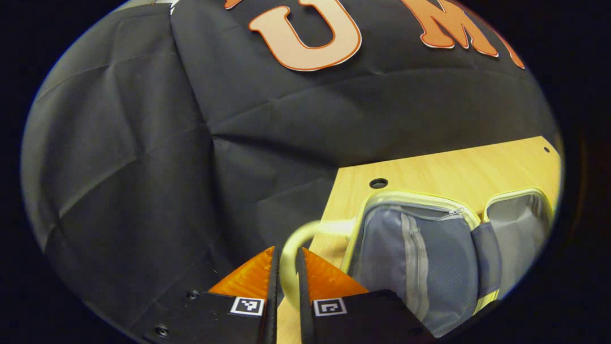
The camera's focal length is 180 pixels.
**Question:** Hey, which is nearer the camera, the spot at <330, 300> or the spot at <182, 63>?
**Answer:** The spot at <330, 300>

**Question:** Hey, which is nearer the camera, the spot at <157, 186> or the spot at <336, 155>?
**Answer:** The spot at <157, 186>

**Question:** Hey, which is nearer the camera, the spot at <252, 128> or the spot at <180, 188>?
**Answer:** The spot at <180, 188>

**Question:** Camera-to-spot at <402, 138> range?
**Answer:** About 510 millimetres

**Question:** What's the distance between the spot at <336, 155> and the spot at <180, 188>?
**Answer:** About 536 millimetres

